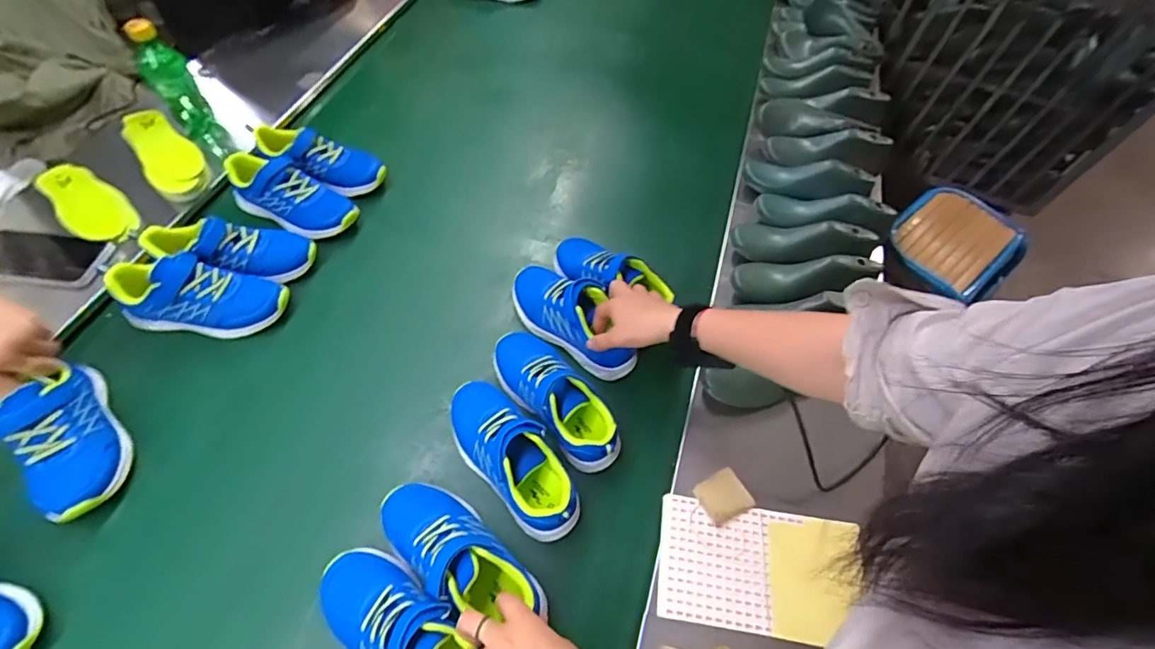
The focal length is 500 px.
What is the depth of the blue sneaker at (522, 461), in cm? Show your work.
Edge pixels: (457, 389), (573, 528)
Physical size across the view ≈ 20.4 cm
Size in pixels = sqrt((573 - 457)^2 + (528 - 389)^2) = 181 px
Depth = focal length * physical size / size in pixels = 500 * 20.4 / 181 = 56.4 cm
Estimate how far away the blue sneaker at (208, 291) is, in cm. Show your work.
Edge pixels: (104, 285), (287, 304)
Physical size across the view ≈ 23.7 cm
Size in pixels = sqrt((287 - 104)^2 + (304 - 285)^2) = 184 px
Depth = focal length * physical size / size in pixels = 500 * 23.7 / 184 = 64.4 cm
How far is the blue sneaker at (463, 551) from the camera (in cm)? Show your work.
Edge pixels: (421, 483), (543, 619)
Physical size across the view ≈ 18.5 cm
Size in pixels = sqrt((543 - 421)^2 + (619 - 483)^2) = 183 px
Depth = focal length * physical size / size in pixels = 500 * 18.5 / 183 = 50.5 cm
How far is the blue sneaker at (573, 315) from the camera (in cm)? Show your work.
Edge pixels: (516, 274), (637, 360)
Physical size across the view ≈ 19.4 cm
Size in pixels = sqrt((637 - 516)^2 + (360 - 274)^2) = 148 px
Depth = focal length * physical size / size in pixels = 500 * 19.4 / 148 = 65.5 cm
